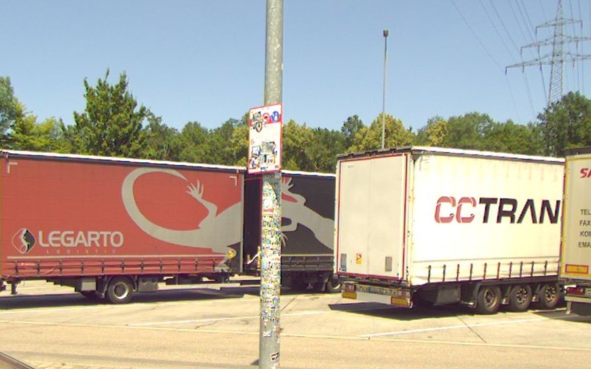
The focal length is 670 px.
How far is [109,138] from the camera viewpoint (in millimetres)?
43868

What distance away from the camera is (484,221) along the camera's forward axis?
1838 cm

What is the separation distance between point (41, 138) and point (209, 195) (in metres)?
25.3

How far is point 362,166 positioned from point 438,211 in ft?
6.90

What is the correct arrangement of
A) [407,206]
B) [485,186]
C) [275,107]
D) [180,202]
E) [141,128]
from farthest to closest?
1. [141,128]
2. [180,202]
3. [485,186]
4. [407,206]
5. [275,107]

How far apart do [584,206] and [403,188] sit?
431cm

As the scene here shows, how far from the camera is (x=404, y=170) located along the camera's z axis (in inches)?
653

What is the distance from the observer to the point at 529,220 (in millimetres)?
19525

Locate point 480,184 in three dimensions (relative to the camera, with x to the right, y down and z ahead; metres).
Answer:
(4.61, 0.06, 18.27)

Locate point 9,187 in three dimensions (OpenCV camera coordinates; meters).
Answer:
(-7.38, 0.00, 16.50)

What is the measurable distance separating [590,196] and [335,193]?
588 centimetres

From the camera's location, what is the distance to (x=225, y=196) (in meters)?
20.9

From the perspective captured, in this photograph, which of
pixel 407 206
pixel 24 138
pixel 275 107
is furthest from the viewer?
pixel 24 138

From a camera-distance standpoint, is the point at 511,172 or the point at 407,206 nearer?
the point at 407,206

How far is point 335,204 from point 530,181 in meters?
5.39

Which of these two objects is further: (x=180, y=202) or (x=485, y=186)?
(x=180, y=202)

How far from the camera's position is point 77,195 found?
1770cm

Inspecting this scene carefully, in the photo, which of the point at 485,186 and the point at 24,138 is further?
the point at 24,138

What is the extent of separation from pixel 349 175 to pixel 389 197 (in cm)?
152

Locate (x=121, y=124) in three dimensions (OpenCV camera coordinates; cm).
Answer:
(-1145, -384, 4337)

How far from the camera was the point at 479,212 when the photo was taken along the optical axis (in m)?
18.2

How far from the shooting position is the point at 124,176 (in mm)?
18651

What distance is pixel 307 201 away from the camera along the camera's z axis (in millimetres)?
22782
